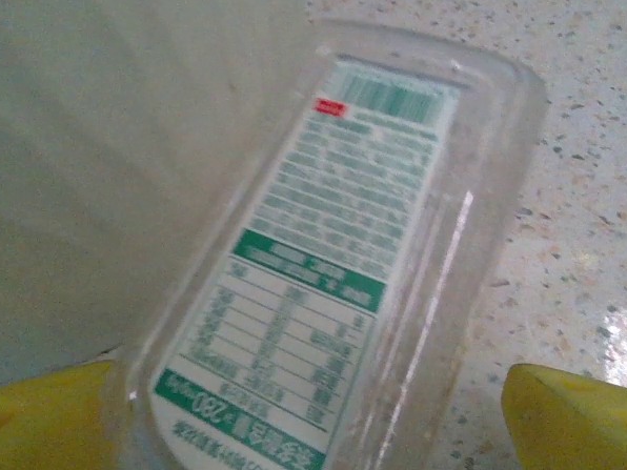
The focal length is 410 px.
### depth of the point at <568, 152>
0.135 metres.

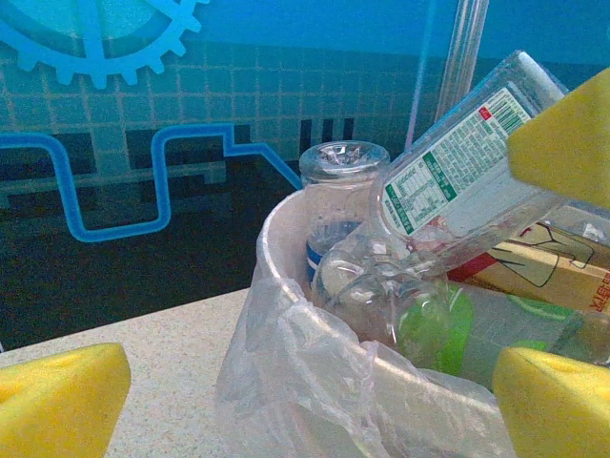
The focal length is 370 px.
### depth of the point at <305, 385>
0.136 metres.

